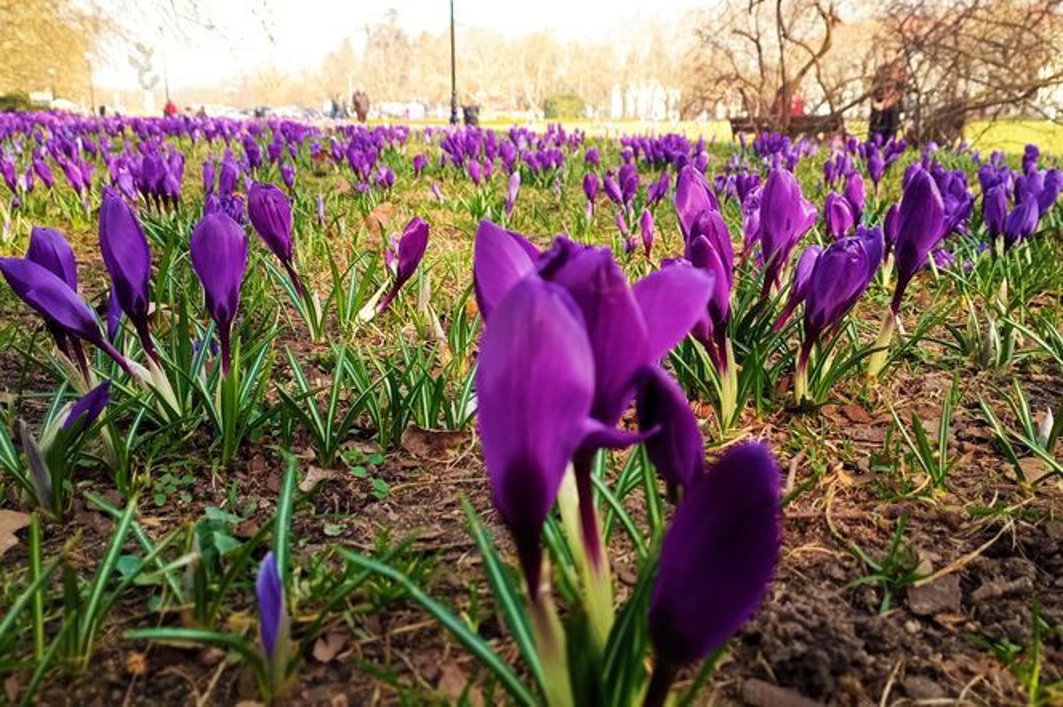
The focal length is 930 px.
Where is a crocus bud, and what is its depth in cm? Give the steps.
Pixel: (719, 565)
Edge pixels: (655, 703), (761, 443)
Apparent size = √((761 - 655)² + (703 - 443)²) = 281 px
True size ≈ 4.4 cm
Distance = focal length × true size / apparent size = 930 × 4.4 / 281 = 14.6 cm
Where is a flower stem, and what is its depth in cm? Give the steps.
Pixel: (588, 551)
Edge pixels: (570, 466), (604, 648)
Apparent size = √((604 - 570)² + (648 - 466)²) = 185 px
True size ≈ 3.5 cm
Distance = focal length × true size / apparent size = 930 × 3.5 / 185 = 17.6 cm
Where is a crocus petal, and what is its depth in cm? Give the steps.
Pixel: (533, 405)
Edge pixels: (530, 591), (537, 277)
Apparent size = √((537 - 530)² + (591 - 277)²) = 314 px
True size ≈ 4.8 cm
Distance = focal length × true size / apparent size = 930 × 4.8 / 314 = 14.2 cm
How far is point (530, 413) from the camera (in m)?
0.142
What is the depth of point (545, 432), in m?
0.143
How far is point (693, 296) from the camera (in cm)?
15.1
